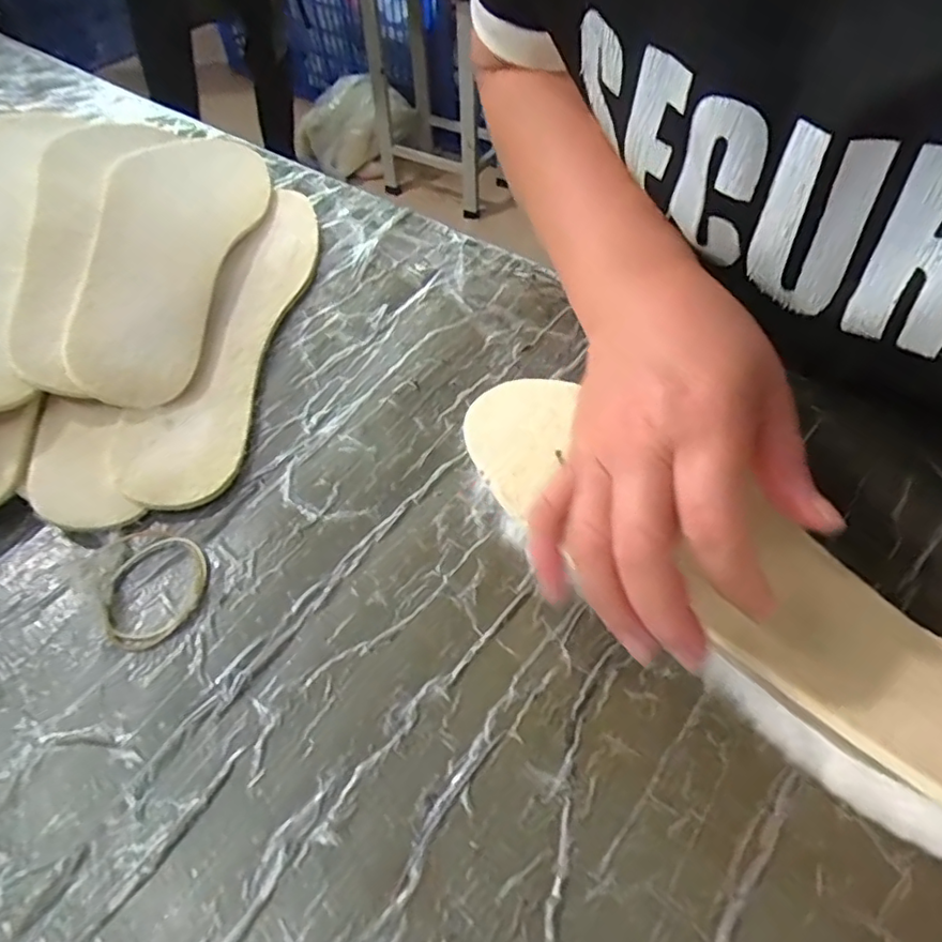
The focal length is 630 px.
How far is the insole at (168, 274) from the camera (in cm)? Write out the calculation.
Edge pixels: (212, 139), (96, 400)
Actual size ≈ 18.5 cm
Size in pixels = √((212 - 96)² + (400 - 139)²) = 286 px
Distance = focal length × actual size / size in pixels = 630 × 18.5 / 286 = 40.8 cm
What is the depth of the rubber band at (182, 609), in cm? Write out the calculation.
Edge pixels: (200, 546), (108, 638)
Actual size ≈ 6.1 cm
Size in pixels = √((200 - 108)² + (638 - 546)²) = 130 px
Distance = focal length × actual size / size in pixels = 630 × 6.1 / 130 = 29.6 cm
